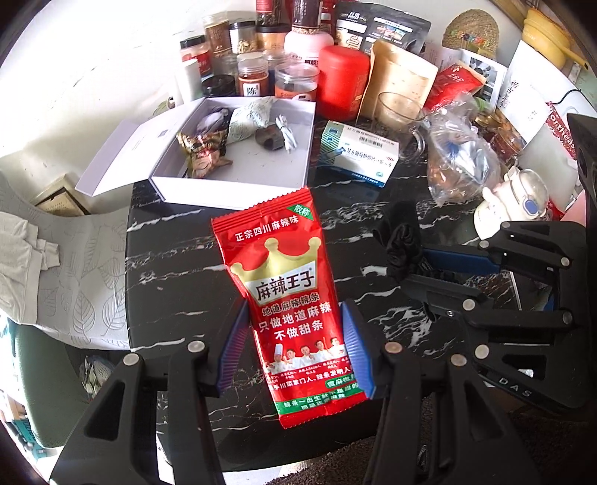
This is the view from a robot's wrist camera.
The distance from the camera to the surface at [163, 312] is 290 mm.
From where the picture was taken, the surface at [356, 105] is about 457 mm away.
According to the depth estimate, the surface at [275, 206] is 117 mm from the camera.
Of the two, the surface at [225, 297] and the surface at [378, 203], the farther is the surface at [378, 203].
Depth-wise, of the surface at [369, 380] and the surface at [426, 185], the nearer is the surface at [369, 380].
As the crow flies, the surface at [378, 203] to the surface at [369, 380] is 370 mm.
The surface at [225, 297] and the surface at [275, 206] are 232 mm apart.
